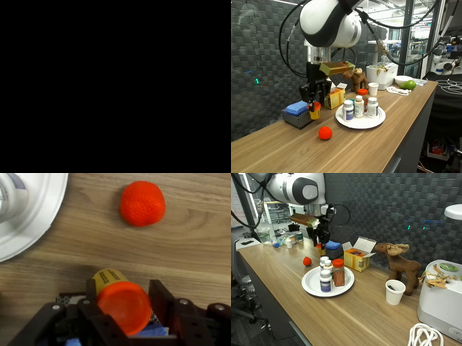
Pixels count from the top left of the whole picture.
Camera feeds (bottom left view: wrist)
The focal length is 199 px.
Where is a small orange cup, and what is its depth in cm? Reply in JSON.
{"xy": [125, 306], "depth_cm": 16.5}
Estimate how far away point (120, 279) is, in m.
0.171
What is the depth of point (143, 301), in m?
0.163
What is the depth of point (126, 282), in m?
0.163
